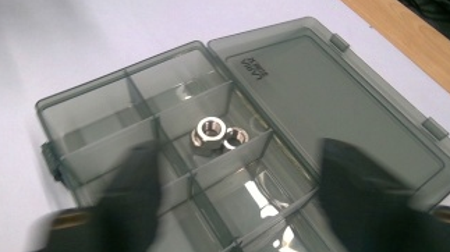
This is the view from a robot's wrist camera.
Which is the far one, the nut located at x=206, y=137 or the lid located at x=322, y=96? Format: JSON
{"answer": "lid"}

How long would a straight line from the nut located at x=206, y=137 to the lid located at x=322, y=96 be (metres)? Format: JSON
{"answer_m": 0.122}

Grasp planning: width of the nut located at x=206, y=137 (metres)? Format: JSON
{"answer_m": 0.022}

